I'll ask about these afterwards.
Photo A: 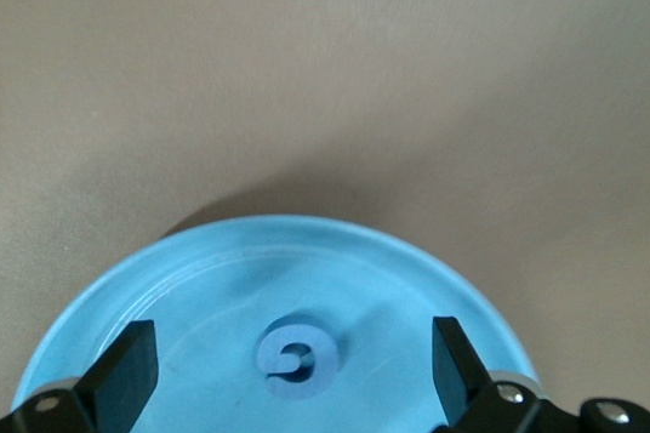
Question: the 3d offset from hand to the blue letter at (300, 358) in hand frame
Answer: right by 0.1 cm, down by 2.0 cm, forward by 1.3 cm

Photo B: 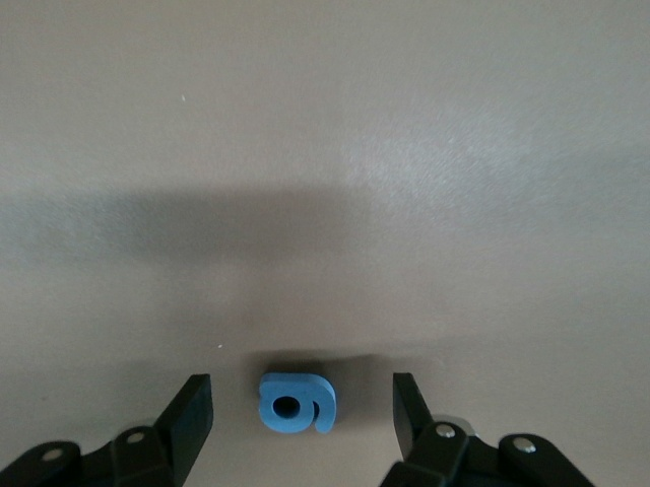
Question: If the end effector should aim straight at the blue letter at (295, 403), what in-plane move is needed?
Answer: left by 0.2 cm, down by 0.7 cm

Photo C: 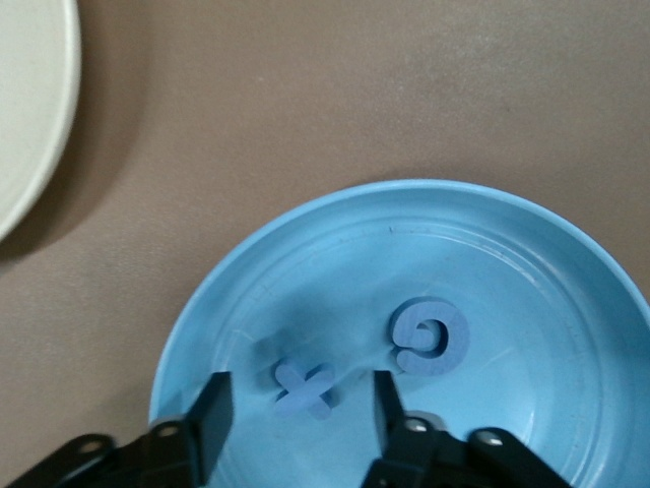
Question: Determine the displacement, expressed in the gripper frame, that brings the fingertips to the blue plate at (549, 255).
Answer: right by 9.5 cm, up by 5.8 cm, back by 0.9 cm

